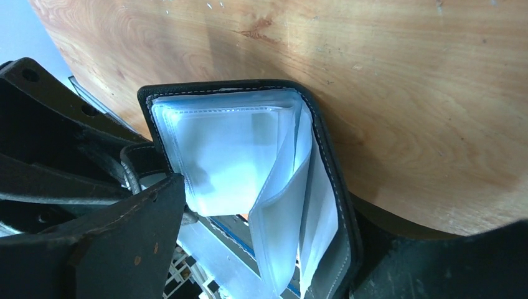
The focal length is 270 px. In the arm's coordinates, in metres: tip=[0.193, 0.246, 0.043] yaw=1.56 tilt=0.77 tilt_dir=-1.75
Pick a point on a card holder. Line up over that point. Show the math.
Card holder: at (239, 132)
Spot straight below the gripper: (250, 180)
Error right in the picture ≈ -0.002 m
Error up in the picture ≈ 0.034 m
Picture right, in the arm's axes = (cos(yaw), sin(yaw)) = (cos(1.56), sin(1.56)) = (0.011, 1.000)
Picture up, in the arm's axes = (-sin(yaw), cos(yaw)) = (-1.000, 0.011)
Move = error right · picture right + error up · picture up = -0.002 · (0.011, 1.000) + 0.034 · (-1.000, 0.011) = (-0.034, -0.002) m
Goal = tip + move = (0.193, 0.246) + (-0.034, -0.002) = (0.159, 0.244) m
Distance to move = √((-0.034)² + (-0.002)²) = 0.034 m
Already lined up (within 0.02 m)? 0.034 ≥ 0.02, so no
